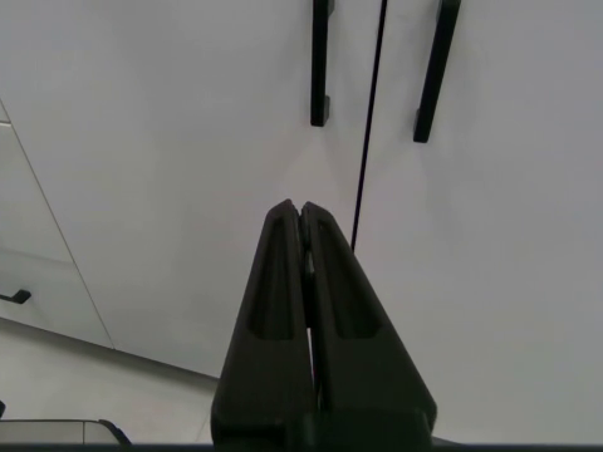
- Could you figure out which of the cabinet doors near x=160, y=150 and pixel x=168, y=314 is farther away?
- Pixel x=168, y=314.
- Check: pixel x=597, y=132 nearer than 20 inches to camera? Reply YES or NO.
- YES.
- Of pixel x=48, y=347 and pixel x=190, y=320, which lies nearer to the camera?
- Pixel x=190, y=320.
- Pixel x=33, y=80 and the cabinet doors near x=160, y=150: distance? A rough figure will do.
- About 6 inches.
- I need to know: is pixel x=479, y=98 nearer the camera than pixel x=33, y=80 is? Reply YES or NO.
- YES.
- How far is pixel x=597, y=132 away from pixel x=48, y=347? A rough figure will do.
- About 36 inches.
